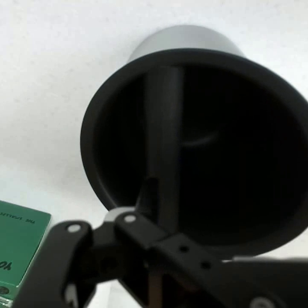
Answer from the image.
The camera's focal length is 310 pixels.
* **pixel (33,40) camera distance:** 0.334 m.
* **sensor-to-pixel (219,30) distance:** 0.315 m.
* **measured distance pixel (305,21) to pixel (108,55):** 0.205 m.
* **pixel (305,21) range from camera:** 0.304 m.
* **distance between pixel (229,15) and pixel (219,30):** 0.017 m.
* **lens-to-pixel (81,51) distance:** 0.337 m.
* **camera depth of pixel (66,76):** 0.353 m.
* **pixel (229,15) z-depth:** 0.307 m.
